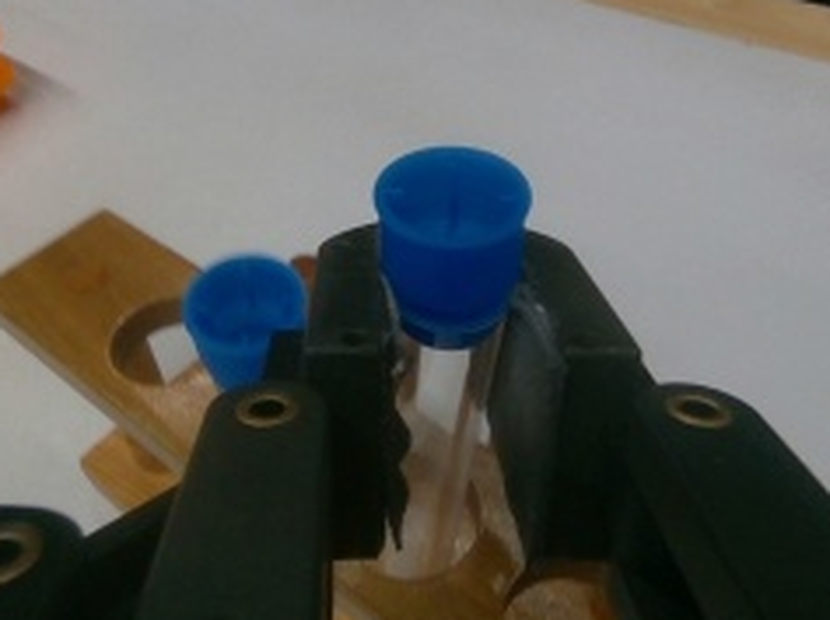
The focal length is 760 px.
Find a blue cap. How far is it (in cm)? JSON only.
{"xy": [453, 239], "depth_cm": 7.3}
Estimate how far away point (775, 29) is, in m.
0.417
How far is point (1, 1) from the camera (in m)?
0.466
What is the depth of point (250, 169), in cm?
32.8
